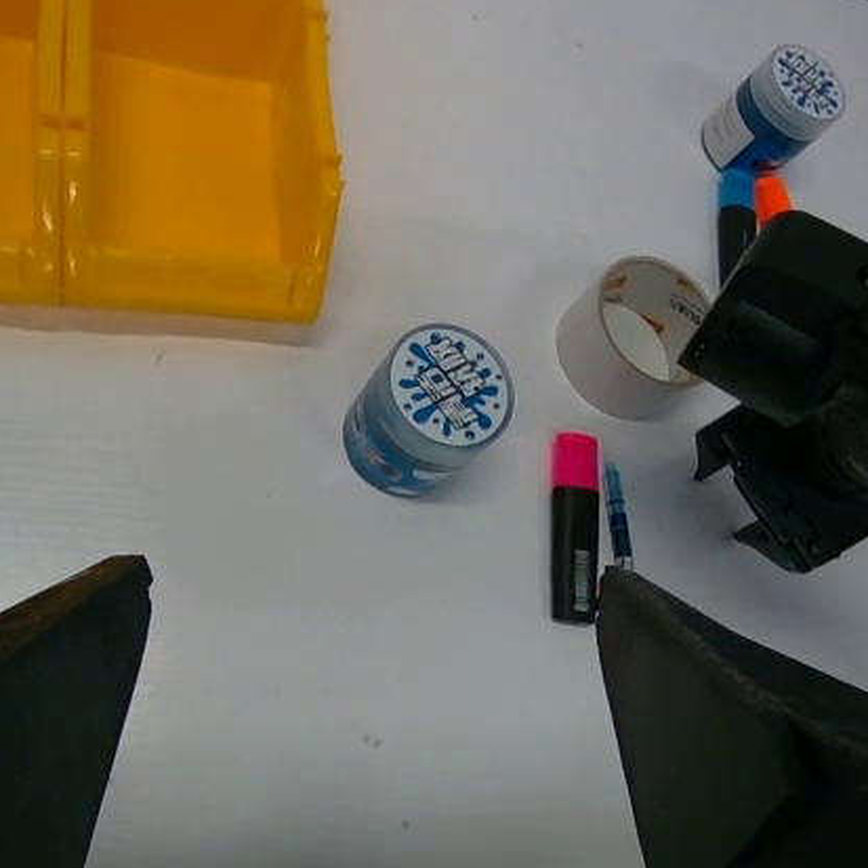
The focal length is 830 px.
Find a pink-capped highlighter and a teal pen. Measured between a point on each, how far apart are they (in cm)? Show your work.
Pink-capped highlighter: at (576, 476), depth ~ 45.1 cm
Teal pen: at (618, 522), depth ~ 46.4 cm
Offset across the image ~ 3.7 cm
Depth offset = 46.4 - 45.1 = 1.3 cm
Total distance = sqrt(offset across the image**2 + depth offset**2) = sqrt(3.7**2 + 1.3**2) = 3.9 cm
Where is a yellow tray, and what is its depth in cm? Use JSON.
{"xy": [15, 139], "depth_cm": 41.2}
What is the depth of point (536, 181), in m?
0.528
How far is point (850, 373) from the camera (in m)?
0.293
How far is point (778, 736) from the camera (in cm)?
7.6
